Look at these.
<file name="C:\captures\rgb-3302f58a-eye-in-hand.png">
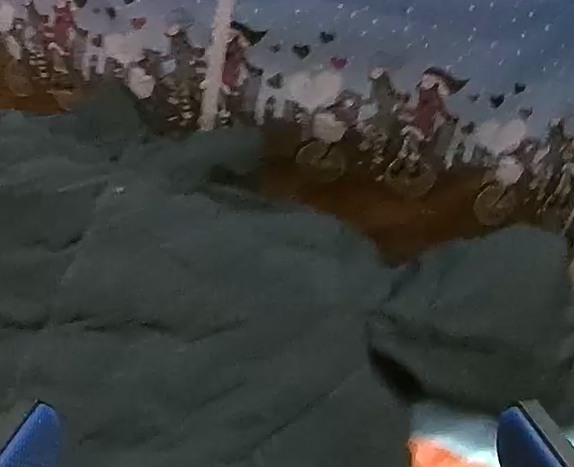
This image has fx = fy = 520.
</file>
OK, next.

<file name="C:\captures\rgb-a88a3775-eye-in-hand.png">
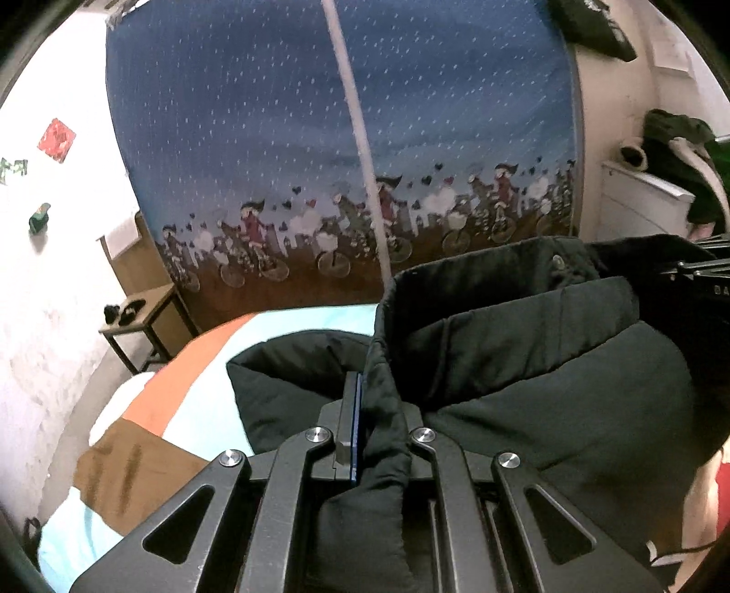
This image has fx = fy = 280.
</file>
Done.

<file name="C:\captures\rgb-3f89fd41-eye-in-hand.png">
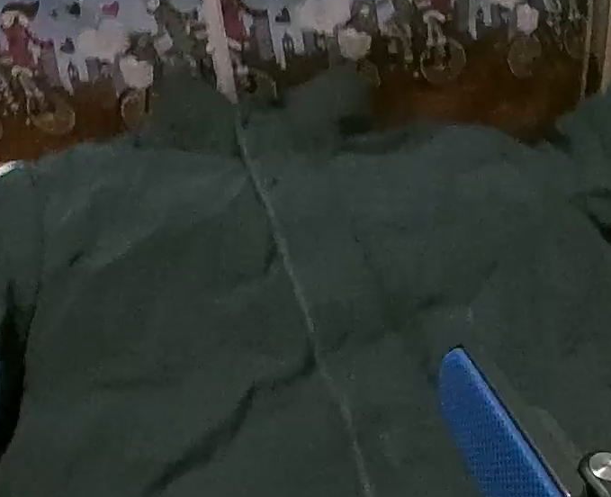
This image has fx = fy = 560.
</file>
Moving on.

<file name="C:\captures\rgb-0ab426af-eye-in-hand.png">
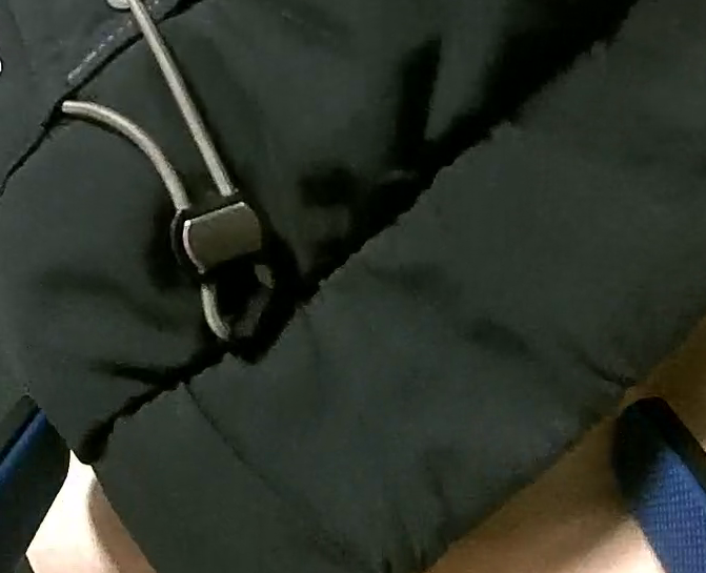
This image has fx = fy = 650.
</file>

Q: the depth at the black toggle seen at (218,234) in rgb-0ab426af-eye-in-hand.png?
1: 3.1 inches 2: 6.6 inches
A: 1
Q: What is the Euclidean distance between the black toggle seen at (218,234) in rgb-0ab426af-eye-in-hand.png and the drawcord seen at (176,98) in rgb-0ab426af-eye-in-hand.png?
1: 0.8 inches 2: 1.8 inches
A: 1
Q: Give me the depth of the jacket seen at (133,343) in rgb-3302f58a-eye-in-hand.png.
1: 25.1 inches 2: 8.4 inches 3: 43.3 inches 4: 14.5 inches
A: 4
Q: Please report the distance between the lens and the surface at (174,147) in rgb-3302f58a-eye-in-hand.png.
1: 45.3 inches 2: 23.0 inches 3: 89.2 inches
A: 2
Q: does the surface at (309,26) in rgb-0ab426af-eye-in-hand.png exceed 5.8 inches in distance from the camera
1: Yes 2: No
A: 2
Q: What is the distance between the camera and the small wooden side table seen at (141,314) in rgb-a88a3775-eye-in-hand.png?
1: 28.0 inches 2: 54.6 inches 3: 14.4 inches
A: 1
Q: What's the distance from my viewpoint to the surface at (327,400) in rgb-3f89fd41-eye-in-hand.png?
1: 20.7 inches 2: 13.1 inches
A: 2
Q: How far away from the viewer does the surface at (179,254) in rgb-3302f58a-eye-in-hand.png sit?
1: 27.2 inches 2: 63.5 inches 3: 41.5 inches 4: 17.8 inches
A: 4
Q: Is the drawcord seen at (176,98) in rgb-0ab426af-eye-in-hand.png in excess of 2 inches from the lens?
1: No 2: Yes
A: 2
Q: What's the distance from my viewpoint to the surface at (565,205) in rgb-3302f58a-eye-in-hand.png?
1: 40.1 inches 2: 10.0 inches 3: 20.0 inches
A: 1
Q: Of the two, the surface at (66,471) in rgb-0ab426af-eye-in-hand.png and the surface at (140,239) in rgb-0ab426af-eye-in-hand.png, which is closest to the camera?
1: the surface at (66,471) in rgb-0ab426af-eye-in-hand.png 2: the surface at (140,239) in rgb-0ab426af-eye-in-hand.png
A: 2
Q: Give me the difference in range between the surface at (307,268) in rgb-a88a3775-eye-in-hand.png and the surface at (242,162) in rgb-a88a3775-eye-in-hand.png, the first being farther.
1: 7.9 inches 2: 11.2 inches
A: 1
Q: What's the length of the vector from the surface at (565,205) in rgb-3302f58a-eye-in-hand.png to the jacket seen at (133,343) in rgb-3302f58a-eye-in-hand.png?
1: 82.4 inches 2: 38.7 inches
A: 2
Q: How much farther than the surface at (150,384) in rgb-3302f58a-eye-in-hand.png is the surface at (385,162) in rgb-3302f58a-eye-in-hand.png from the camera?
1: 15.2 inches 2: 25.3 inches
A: 2
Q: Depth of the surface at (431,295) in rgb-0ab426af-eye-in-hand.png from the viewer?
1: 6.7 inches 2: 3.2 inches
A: 2
